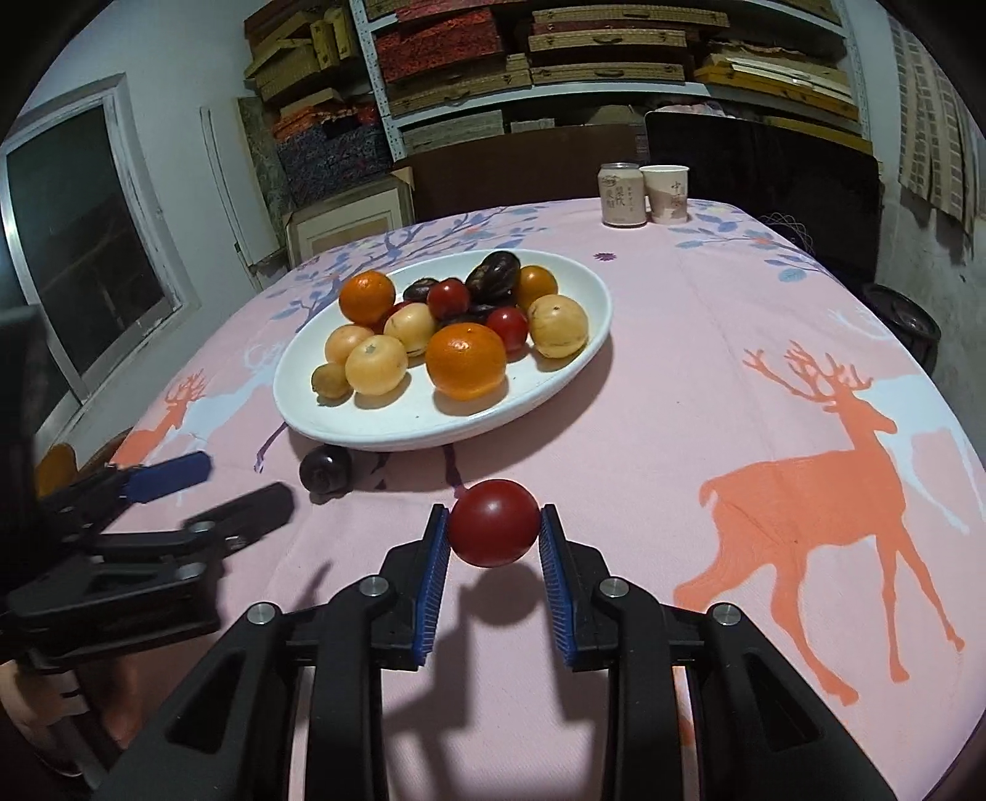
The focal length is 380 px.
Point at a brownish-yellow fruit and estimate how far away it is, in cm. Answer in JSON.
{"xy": [559, 323], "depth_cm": 21.8}
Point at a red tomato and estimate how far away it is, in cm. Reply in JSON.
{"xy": [494, 521], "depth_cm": 10.9}
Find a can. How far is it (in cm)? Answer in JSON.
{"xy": [621, 179], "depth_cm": 41.0}
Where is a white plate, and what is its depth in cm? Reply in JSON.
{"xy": [412, 418], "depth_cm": 22.7}
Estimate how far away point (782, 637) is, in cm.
9.8
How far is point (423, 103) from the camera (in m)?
1.003
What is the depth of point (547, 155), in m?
1.069
